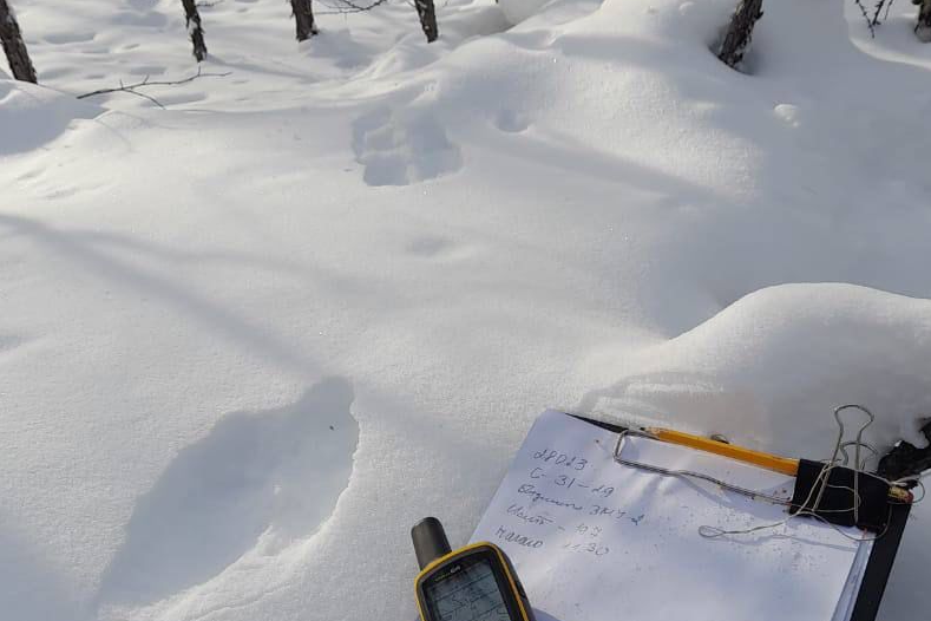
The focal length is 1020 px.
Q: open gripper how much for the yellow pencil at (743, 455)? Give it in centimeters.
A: roughly 0.8 centimeters
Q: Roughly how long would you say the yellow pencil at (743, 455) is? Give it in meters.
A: roughly 0.179 meters
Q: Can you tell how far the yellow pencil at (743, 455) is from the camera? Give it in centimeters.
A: roughly 64.2 centimeters
